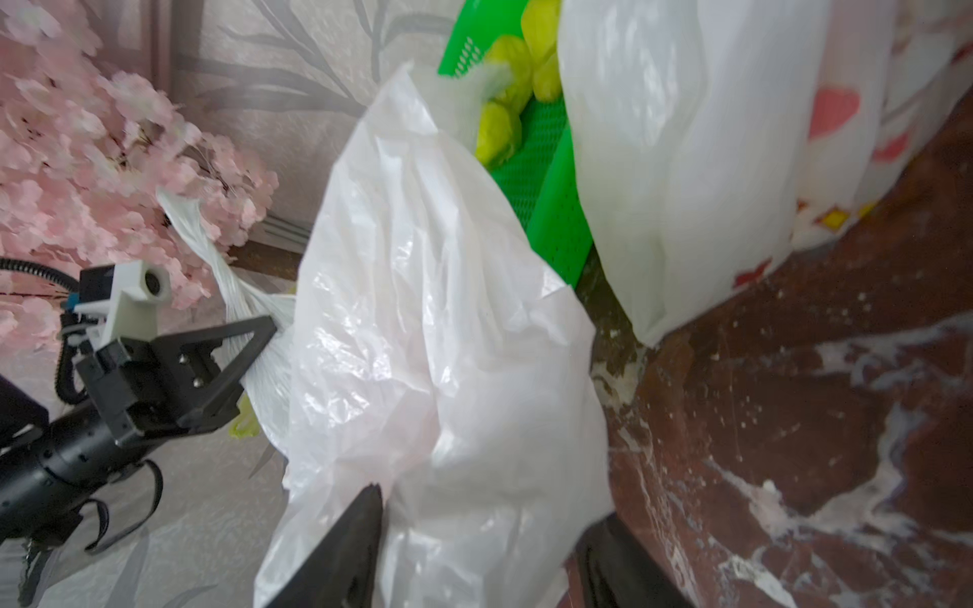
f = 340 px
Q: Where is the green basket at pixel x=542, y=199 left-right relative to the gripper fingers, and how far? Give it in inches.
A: 1.5 right
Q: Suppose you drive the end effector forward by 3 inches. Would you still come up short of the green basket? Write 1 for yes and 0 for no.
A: 1
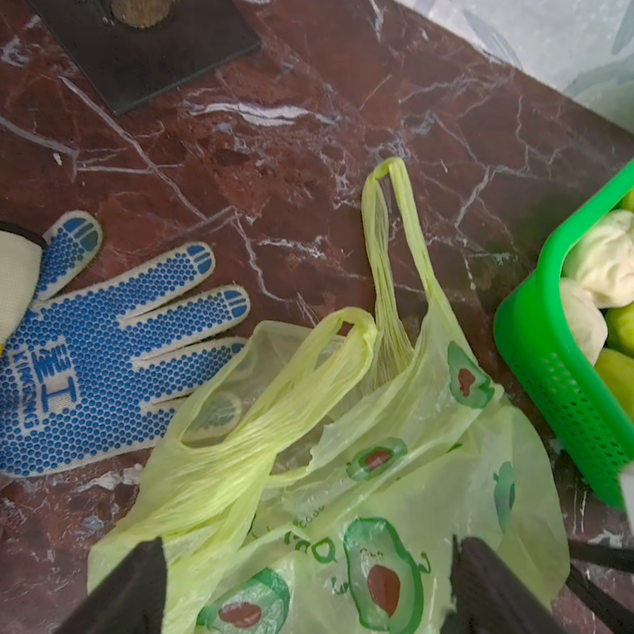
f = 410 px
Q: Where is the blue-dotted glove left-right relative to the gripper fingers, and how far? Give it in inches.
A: 5.2 left
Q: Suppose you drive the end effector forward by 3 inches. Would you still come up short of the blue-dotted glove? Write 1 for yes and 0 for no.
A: 1
